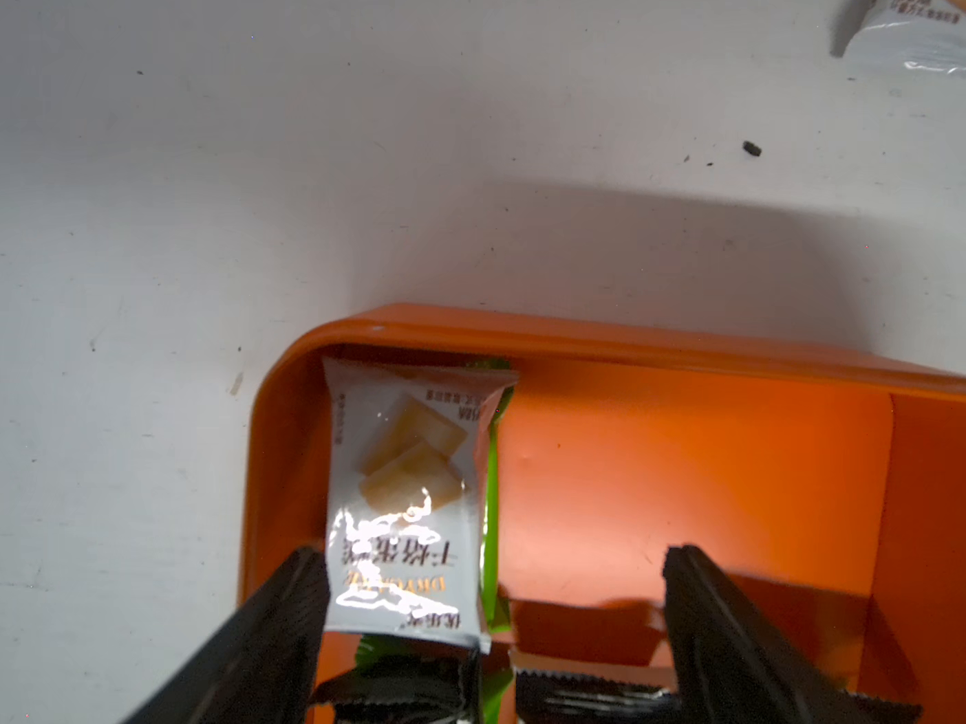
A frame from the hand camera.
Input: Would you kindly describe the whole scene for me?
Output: An orange bin sits on a pale, slightly speckled surface, with a white printed packet and some green and black items inside it. Two dark gripper fingers reach in from the bottom of the view. Part of another packet lies on the surface outside the bin, at the top right.
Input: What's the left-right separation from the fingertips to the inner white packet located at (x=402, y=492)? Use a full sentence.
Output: The lateral offset of the inner white packet located at (x=402, y=492) from the gripper fingertips is 1.0 inches to the left.
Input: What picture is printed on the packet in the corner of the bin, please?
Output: It shows two tan, roughly rectangular pieces that overlap each other.
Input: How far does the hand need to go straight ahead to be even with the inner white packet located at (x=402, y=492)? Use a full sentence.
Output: The along-axis distance from the fingertips to the inner white packet located at (x=402, y=492) works out to 1.1 inches.
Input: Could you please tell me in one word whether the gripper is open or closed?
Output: Open
